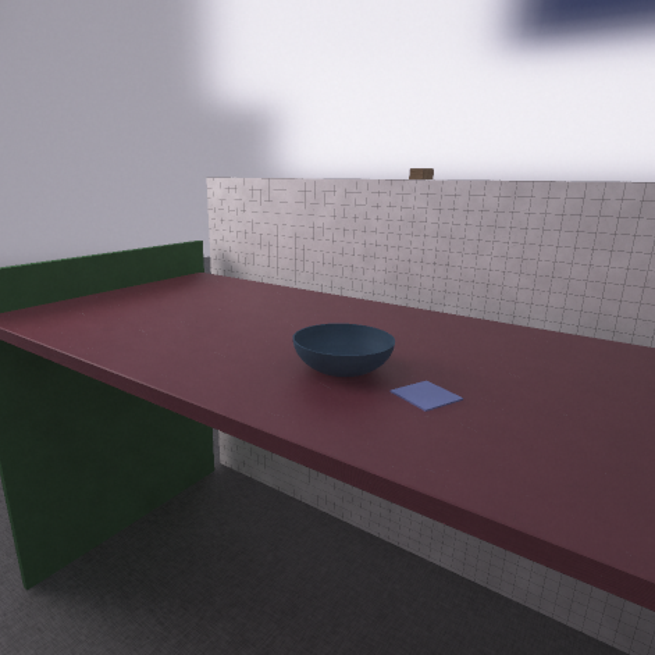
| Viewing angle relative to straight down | 73 deg |
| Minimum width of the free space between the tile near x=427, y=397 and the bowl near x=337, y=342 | 2 inches |
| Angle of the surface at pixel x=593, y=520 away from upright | 90 deg |
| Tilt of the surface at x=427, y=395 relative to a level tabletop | 0 deg |
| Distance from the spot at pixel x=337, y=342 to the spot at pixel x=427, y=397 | 9 inches |
